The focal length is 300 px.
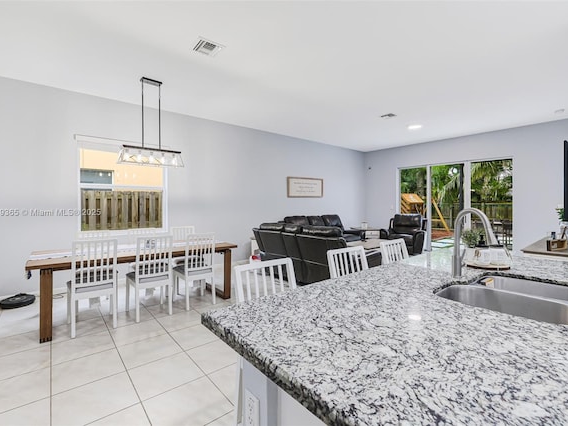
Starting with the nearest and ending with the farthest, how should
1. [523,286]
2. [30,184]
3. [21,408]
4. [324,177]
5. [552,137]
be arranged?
[523,286], [21,408], [30,184], [552,137], [324,177]

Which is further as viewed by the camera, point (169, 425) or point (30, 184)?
point (30, 184)

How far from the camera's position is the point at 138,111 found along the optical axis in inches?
181

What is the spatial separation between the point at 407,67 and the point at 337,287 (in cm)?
296

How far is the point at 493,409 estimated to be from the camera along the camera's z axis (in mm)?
514

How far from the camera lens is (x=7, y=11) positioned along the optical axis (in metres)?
2.44

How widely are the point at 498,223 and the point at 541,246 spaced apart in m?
3.26

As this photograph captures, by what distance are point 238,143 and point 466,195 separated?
5.06 meters

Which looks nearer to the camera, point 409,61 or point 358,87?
point 409,61

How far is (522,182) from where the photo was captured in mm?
5529

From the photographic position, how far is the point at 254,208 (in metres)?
6.00

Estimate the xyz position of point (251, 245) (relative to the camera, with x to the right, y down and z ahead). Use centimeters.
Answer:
(-63, 63, 586)

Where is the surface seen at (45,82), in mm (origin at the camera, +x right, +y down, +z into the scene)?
(-2944, -1615, 3779)

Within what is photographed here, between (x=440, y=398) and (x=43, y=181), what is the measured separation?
486cm

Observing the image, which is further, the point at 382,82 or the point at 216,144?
the point at 216,144

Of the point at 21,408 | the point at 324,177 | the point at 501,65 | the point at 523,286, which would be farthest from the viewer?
the point at 324,177

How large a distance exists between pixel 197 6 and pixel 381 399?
2.75 m

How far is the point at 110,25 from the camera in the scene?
8.46ft

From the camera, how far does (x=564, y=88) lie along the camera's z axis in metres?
3.73

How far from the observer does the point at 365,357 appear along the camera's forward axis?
71cm

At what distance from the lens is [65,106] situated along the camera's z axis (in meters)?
4.06

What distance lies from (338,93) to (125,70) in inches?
102

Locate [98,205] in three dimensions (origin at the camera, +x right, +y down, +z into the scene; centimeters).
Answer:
(-268, -11, 441)
